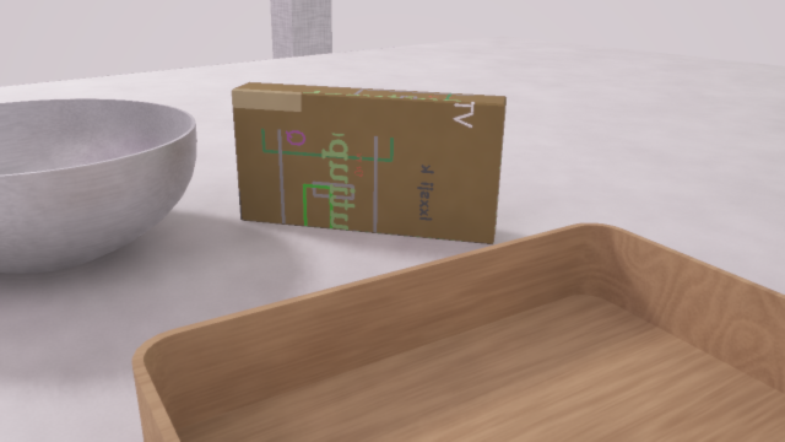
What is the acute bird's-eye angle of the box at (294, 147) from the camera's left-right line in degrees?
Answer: 12°
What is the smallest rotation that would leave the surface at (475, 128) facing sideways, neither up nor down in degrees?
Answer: 0°
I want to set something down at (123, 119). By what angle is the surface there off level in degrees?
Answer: 85°
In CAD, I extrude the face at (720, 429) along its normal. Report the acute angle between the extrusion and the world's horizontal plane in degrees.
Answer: 90°
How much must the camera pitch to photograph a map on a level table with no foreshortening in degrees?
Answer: 68°
